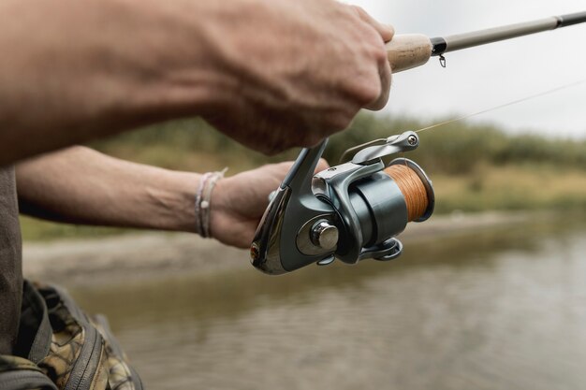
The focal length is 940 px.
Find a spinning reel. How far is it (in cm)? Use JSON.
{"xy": [343, 208], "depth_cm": 60.4}
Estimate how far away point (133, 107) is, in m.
0.447
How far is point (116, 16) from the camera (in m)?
0.437
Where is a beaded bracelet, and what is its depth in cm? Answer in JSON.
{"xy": [205, 201], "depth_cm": 72.9}
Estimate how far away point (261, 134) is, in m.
0.485
